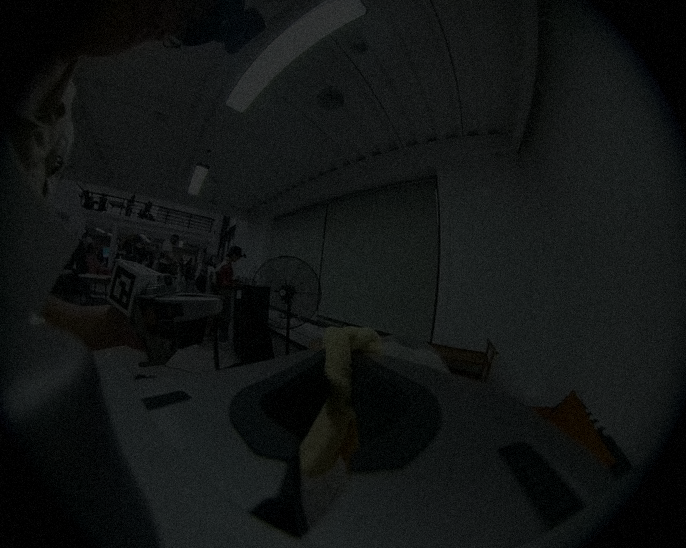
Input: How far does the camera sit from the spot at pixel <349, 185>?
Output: 2.13 meters
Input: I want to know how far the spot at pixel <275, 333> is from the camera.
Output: 2.99 meters
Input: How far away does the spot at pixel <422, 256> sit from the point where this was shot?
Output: 1.73 meters
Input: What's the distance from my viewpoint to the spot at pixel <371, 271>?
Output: 2.09 meters
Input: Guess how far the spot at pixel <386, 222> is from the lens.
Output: 2.02 meters
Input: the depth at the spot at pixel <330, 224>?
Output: 2.58 meters
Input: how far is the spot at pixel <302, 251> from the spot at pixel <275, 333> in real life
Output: 1.74 meters
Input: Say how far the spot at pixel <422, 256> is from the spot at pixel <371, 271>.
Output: 0.67 meters
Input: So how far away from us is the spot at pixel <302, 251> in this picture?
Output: 2.94 meters
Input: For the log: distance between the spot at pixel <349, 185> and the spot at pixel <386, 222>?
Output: 0.75 meters
